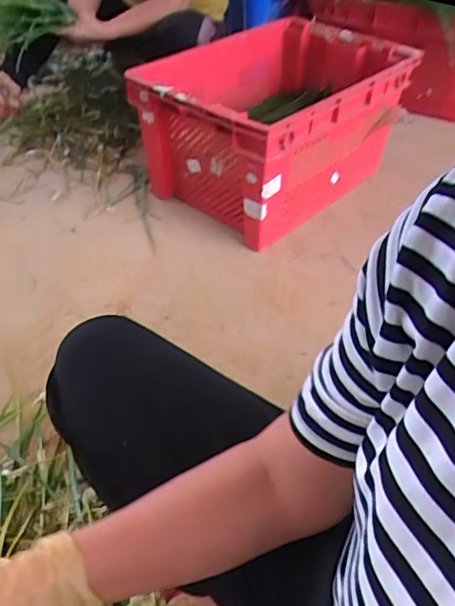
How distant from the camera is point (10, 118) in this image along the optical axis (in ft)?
5.13

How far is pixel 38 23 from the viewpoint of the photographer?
3.880 feet

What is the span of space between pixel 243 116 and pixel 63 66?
1053 millimetres

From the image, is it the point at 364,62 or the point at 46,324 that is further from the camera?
the point at 364,62

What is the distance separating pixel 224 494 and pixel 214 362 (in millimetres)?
585

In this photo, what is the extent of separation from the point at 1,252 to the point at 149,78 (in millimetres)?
490

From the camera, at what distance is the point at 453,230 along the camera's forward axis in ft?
0.82

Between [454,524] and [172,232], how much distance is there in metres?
1.05

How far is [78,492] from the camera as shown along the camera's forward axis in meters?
0.75

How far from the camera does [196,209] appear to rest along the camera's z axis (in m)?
1.31

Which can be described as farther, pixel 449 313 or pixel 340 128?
pixel 340 128

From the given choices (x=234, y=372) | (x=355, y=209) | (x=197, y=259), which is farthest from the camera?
(x=355, y=209)

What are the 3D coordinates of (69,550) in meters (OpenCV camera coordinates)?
(-0.107, 0.167, 0.354)

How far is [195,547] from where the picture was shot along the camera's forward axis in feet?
1.23

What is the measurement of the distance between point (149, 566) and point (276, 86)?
53.87 inches

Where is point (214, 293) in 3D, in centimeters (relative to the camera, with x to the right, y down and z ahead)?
(-2.7, -2.0, 110.7)

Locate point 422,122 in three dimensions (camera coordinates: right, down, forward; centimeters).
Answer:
(58.7, -54.4, 159.3)

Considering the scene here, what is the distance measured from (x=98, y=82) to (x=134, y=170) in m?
0.51

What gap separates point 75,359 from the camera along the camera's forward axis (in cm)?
53.2

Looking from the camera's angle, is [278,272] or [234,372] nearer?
[234,372]

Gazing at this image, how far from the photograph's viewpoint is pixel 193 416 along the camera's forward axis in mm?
544

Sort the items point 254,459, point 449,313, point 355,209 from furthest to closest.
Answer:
point 355,209 > point 254,459 > point 449,313

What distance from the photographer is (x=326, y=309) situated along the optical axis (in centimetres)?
107.5
